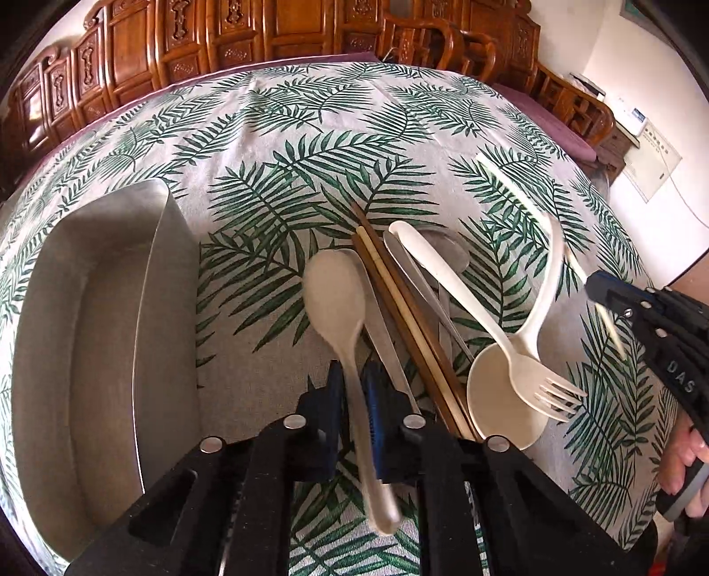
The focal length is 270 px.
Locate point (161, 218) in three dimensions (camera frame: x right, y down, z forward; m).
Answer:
(-0.087, -0.038, 0.097)

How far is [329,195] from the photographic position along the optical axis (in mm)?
184

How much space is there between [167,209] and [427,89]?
16.78 inches

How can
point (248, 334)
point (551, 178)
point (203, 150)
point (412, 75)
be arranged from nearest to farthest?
point (248, 334) → point (203, 150) → point (551, 178) → point (412, 75)

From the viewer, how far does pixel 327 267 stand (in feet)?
0.500

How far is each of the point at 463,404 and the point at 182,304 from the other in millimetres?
146

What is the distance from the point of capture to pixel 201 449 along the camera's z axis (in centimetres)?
6.2

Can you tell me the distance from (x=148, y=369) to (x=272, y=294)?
0.081 m

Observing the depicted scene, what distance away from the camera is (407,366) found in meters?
0.134

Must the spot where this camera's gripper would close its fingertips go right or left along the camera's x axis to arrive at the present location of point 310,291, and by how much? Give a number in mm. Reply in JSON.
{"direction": "left", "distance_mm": 23}

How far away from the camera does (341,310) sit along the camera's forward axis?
0.460 ft

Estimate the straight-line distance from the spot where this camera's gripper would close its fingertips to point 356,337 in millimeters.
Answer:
18

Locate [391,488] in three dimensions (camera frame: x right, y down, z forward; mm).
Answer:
(17, 85, 103)

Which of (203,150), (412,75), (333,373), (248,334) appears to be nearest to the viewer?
(333,373)

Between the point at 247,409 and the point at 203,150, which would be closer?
the point at 247,409

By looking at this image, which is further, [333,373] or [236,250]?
[236,250]

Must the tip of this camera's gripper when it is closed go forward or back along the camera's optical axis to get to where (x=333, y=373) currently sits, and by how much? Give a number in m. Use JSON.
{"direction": "back", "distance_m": 0.020}

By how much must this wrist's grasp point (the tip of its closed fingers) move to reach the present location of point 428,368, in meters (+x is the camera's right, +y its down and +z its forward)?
(0.037, -0.002, -0.002)

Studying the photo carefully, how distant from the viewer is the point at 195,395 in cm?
11.4

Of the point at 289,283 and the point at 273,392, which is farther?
the point at 289,283

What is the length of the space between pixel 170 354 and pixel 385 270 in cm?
11.7

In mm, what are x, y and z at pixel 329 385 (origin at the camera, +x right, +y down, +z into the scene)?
(-9, 33, 102)

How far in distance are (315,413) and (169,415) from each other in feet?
0.200

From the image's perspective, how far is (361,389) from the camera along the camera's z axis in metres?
0.120

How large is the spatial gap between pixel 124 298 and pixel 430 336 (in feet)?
0.619

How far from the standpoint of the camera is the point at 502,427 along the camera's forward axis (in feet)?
0.356

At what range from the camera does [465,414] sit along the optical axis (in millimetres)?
115
